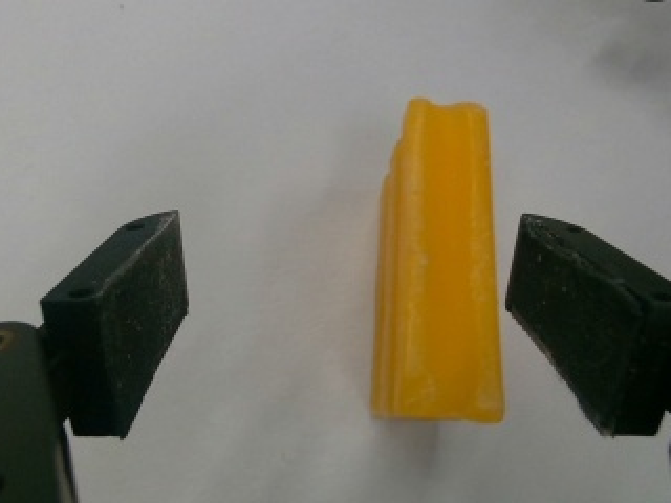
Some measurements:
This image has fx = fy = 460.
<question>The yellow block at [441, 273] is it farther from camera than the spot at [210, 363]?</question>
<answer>no</answer>
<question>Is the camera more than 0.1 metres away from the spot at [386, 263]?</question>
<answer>yes</answer>
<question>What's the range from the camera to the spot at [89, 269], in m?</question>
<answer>0.078 metres</answer>
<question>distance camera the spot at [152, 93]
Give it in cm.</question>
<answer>24.1 centimetres</answer>
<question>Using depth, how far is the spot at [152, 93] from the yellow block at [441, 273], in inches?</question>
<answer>7.5 inches</answer>
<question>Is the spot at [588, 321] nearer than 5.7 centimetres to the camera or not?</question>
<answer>no</answer>
